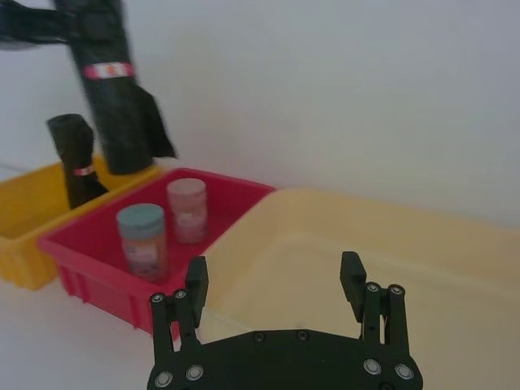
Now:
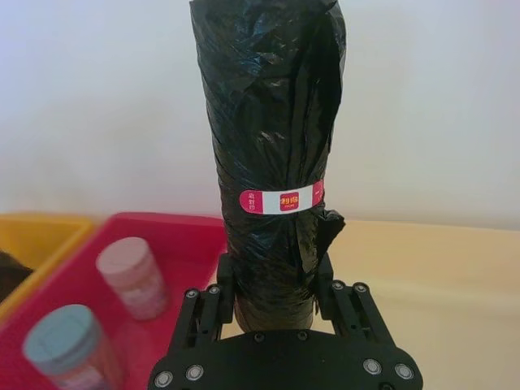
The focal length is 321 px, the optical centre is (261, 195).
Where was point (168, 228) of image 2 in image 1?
[218, 184]
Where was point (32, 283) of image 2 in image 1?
[116, 192]
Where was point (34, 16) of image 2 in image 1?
[174, 14]
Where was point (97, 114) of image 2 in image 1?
[191, 88]
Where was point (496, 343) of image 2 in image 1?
[455, 308]
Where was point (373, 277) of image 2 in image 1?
[370, 251]
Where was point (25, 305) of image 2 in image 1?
[112, 202]
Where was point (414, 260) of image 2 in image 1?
[405, 242]
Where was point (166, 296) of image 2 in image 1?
[206, 231]
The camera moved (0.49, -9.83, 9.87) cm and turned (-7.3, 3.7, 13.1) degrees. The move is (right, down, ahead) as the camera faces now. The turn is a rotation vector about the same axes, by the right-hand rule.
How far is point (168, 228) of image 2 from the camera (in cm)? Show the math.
In image 1: (218, 184)
Lens distortion: small
Without the rotation = (218, 184) rotated by (7.3, -3.7, -13.1) degrees = (190, 155)
Shift in y = 155 - 228 = -73 px
Pixels from centre = 155 - 195 = -40 px
Depth = (focal length * move down - pixels from centre * move ahead) / shift = (321 * (-9.83) - (-40) * 9.87) / (-73) = (-3155.43 - (-394.8)) / (-73) = -2760.63 / (-73) = 37.8 cm
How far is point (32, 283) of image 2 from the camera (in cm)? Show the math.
In image 1: (116, 192)
Lens distortion: small
Without the rotation = (116, 192) rotated by (7.3, -3.7, -13.1) degrees = (88, 187)
Shift in y = 187 - 283 = -96 px
Pixels from centre = 187 - 195 = -8 px
Depth = (focal length * move down - pixels from centre * move ahead) / shift = (321 * (-9.83) - (-8) * 9.87) / (-96) = (-3155.43 - (-78.96)) / (-96) = -3076.47 / (-96) = 32.0 cm
